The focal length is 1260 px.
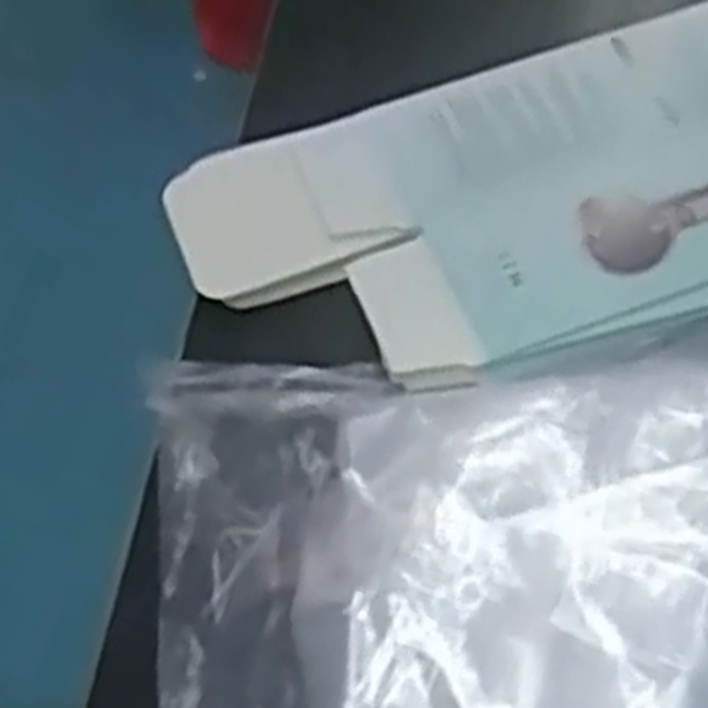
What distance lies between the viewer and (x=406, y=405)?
36.9 centimetres

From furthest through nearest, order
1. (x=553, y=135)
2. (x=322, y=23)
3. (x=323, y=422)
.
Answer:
(x=322, y=23) > (x=553, y=135) > (x=323, y=422)

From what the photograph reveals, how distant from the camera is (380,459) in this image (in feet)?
1.176

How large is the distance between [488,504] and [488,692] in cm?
5.4

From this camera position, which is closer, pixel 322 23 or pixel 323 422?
pixel 323 422

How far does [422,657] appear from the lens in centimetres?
31.4

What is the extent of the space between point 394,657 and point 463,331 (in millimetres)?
112

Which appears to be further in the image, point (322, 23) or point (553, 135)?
point (322, 23)

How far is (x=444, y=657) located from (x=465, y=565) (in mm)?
24

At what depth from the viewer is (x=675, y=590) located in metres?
0.309

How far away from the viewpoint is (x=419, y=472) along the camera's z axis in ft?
1.150

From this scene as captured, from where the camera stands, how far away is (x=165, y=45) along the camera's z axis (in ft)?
5.088

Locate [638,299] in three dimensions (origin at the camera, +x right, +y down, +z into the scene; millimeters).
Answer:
(87, -17, 386)

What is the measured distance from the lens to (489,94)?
440mm

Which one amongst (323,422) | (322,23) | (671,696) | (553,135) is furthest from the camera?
(322,23)

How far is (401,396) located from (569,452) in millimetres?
58

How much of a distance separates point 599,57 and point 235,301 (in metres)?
0.153

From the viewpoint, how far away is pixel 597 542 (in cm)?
31.9

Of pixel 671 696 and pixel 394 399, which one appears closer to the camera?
pixel 671 696

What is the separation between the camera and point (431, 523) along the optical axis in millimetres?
335

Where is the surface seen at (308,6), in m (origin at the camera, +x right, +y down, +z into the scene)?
(-0.038, -0.320, 1.248)

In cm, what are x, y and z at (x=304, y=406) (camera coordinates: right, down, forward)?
(-1.4, 1.6, 37.5)

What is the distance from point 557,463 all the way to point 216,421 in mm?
104
